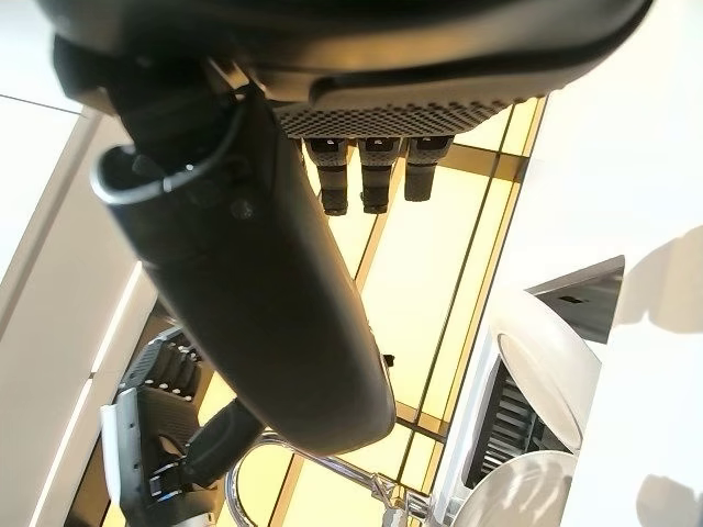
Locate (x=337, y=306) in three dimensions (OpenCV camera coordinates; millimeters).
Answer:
(-2, 7, 70)

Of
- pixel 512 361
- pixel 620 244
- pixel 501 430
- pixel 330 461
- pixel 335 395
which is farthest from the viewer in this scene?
pixel 330 461

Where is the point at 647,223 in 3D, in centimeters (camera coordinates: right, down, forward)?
(21.4, -3.7, 24.0)

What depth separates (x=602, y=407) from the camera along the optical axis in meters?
0.21

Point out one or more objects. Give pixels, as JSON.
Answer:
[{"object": "curved faucet", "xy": [232, 490]}]

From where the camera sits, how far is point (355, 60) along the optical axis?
0.172ft

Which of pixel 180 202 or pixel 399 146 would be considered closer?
pixel 180 202

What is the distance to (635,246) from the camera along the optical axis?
0.802 ft

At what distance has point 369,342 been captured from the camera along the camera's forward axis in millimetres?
85

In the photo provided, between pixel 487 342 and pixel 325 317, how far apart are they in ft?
2.06

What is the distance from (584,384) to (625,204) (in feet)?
0.52

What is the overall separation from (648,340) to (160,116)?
0.26 metres

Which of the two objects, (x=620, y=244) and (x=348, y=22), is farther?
(x=620, y=244)

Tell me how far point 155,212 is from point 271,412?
52 mm

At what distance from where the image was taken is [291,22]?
4.5 cm

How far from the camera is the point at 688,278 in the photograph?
17.8cm

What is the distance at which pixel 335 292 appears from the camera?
69 mm

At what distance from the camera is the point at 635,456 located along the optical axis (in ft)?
0.57
